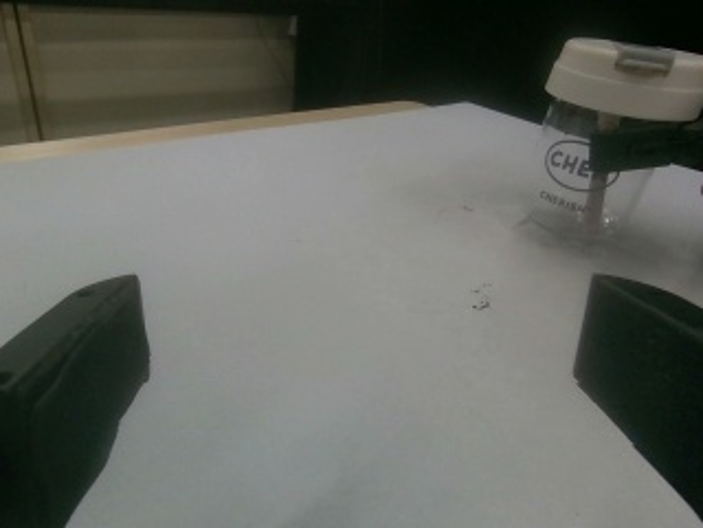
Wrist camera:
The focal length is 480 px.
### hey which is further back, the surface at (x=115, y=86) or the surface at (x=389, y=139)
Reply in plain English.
The surface at (x=115, y=86) is further.

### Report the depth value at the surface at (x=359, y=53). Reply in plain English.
It's 149.6 cm away.

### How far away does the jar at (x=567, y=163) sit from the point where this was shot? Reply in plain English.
Looks like 31.9 cm.

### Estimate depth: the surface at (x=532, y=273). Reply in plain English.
It's roughly 30.7 cm from the lens.

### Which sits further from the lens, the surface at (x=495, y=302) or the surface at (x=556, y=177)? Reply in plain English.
The surface at (x=556, y=177) is more distant.

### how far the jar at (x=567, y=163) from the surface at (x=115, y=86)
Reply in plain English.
About 155.2 cm, straight-line.

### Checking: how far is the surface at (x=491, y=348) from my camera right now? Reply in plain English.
Roughly 23.8 cm.

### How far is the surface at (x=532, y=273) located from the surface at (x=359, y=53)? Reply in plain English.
Estimated: 136.4 cm.

